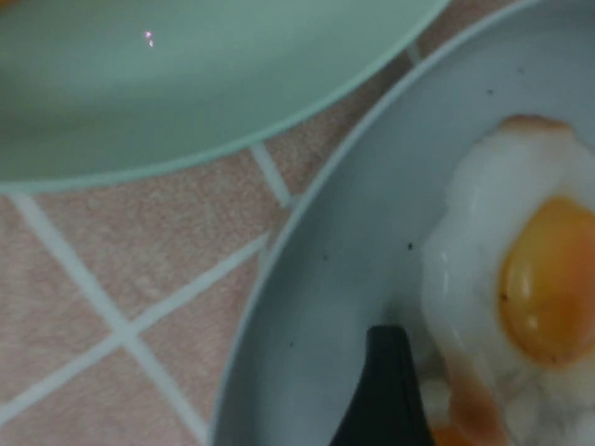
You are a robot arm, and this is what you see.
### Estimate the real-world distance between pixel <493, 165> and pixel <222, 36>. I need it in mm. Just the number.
67

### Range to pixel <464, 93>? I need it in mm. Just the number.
133

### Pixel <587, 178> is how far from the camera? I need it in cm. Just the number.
13.5

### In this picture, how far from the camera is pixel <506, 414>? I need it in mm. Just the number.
124

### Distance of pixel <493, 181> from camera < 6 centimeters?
nope

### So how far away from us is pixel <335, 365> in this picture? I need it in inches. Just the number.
5.3

